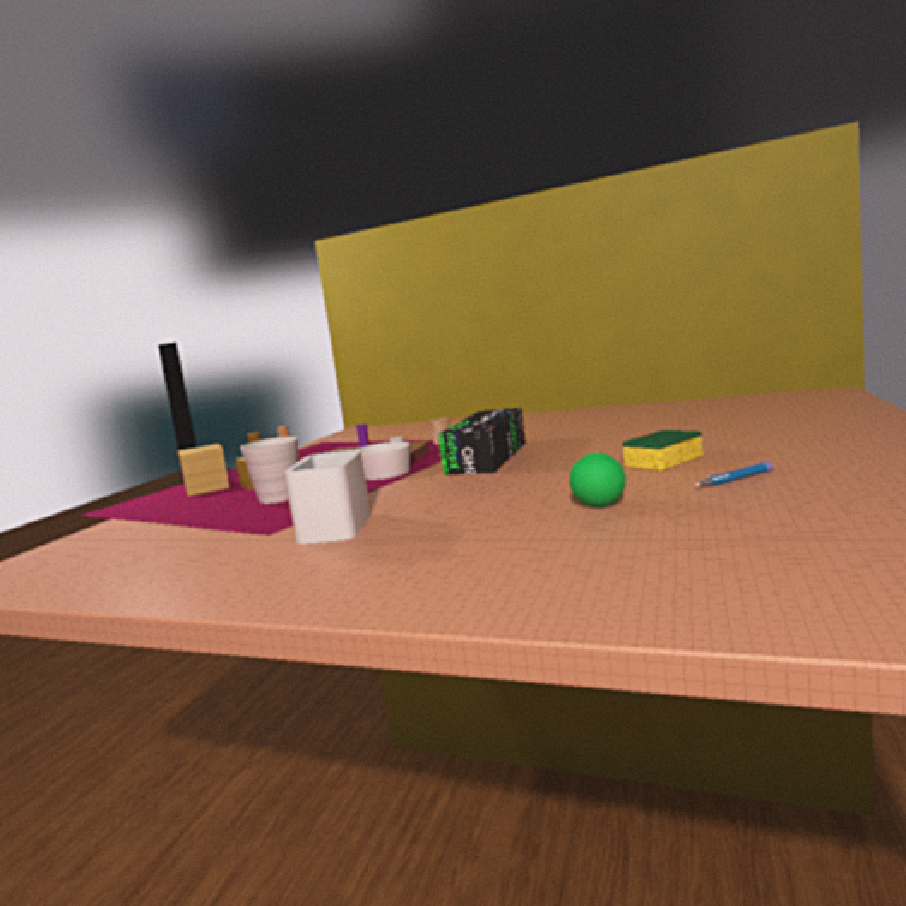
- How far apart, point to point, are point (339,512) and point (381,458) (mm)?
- 281 mm
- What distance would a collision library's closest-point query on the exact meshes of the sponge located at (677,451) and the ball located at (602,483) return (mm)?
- 124 mm
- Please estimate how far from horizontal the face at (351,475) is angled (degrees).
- 90 deg
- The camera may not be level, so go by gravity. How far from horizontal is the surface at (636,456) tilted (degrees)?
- 89 deg
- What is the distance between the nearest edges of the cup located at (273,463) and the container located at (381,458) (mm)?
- 92 mm
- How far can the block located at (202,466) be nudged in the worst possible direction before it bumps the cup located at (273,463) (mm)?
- 126 mm
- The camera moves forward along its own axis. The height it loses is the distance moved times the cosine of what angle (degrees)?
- 79 deg
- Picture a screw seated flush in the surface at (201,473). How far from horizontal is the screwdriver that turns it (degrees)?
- 0 deg
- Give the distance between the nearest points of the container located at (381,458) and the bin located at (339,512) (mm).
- 181 mm
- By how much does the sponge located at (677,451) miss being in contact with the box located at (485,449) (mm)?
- 171 mm
